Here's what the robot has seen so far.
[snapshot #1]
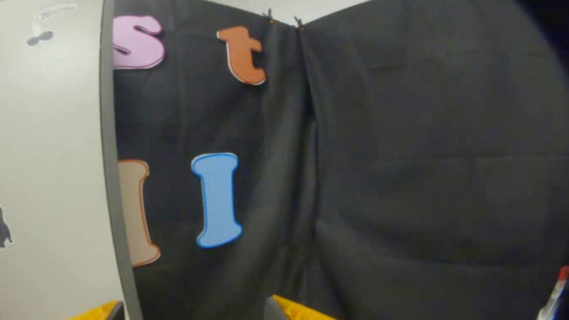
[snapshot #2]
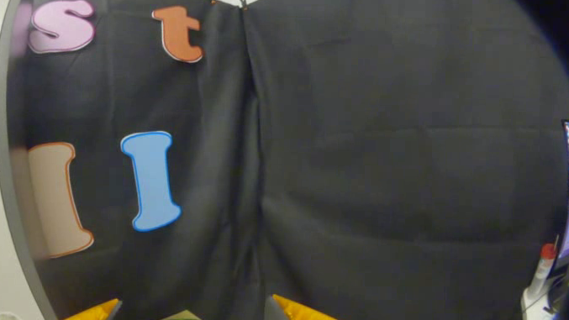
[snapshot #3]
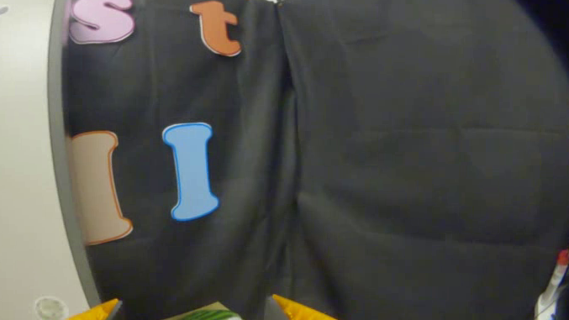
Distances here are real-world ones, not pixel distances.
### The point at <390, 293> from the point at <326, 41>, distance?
0.949 m

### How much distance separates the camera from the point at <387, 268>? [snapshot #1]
0.766 m

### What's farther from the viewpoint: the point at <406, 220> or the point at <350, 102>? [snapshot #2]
The point at <350, 102>

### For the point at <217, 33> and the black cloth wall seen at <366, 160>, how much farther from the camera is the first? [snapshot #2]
0.115 m

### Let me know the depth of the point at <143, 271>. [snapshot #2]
0.587 m

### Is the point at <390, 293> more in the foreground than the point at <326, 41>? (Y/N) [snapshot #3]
Y

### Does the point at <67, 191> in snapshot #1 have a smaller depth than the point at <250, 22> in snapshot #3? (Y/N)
Y

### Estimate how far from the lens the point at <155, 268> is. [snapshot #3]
0.591 m

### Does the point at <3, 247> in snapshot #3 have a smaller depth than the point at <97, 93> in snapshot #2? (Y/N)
Y

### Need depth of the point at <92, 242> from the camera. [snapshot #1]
0.210 m

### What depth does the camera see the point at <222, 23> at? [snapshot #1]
0.842 m

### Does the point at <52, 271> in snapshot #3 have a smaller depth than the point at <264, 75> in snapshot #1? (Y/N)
Y

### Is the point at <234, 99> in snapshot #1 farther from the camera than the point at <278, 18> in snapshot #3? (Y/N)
N

